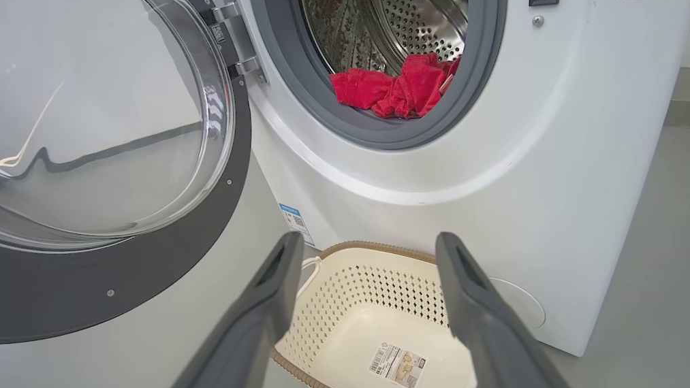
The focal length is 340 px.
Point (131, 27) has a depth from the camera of 0.441 meters.
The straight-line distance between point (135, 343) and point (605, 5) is 0.928 meters.
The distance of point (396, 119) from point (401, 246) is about 0.208 meters.
